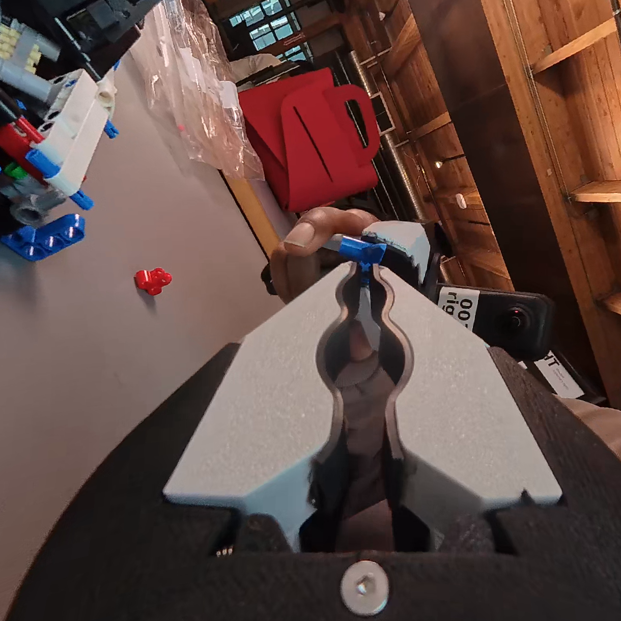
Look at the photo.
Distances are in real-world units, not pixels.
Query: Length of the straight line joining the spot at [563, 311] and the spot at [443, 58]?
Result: 297.0 cm
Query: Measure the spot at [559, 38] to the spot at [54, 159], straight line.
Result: 460.0 cm
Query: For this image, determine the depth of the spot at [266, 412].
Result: 8.1 cm
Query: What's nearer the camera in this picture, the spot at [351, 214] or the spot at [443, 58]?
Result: the spot at [351, 214]
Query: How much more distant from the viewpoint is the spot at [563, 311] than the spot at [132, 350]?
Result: 402.1 cm
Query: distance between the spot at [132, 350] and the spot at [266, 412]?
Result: 14.3 cm
